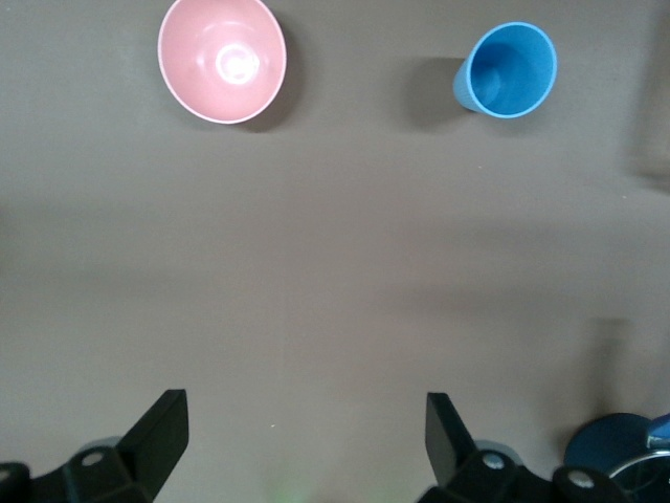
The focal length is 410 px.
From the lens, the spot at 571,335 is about 560 millimeters away.
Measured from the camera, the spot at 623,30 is 456 millimeters away.
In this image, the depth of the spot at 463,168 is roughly 502 millimeters.
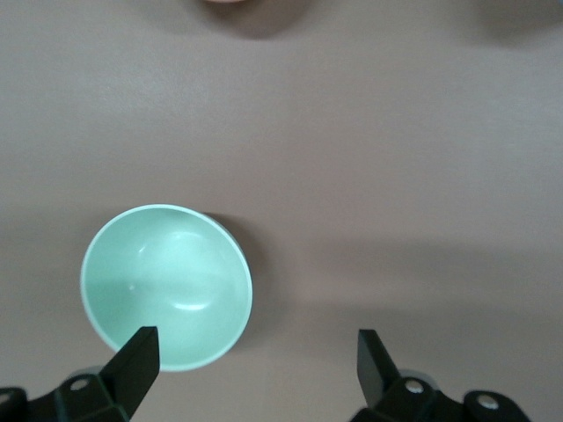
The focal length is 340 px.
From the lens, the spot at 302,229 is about 303 millimeters away.
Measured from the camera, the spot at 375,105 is 285 millimeters away.
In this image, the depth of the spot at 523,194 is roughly 289 millimeters.
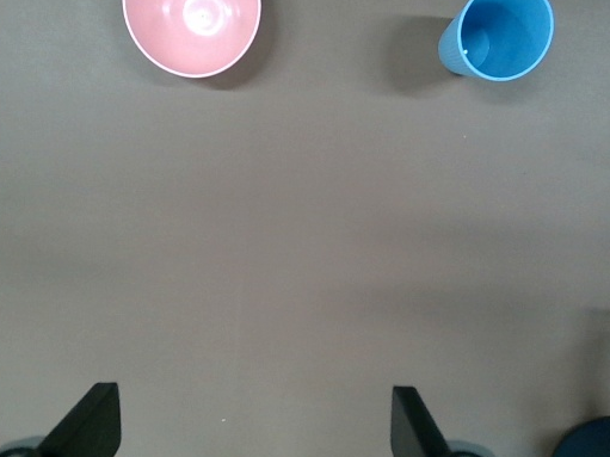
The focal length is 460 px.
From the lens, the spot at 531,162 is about 536 millimeters away.
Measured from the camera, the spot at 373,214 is 549 millimeters away.
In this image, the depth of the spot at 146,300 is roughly 573 millimeters.
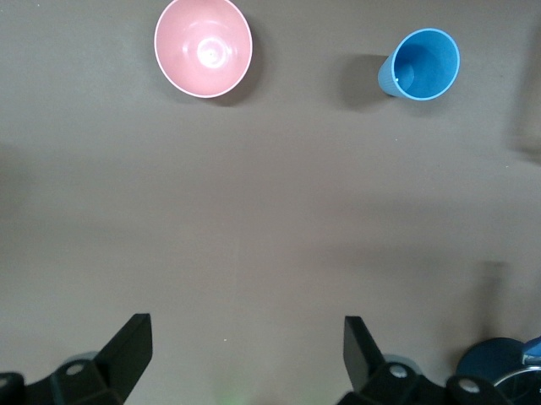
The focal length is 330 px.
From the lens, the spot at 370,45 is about 490 millimeters away.
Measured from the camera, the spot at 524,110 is 507 millimeters away.
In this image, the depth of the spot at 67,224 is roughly 570 millimeters.
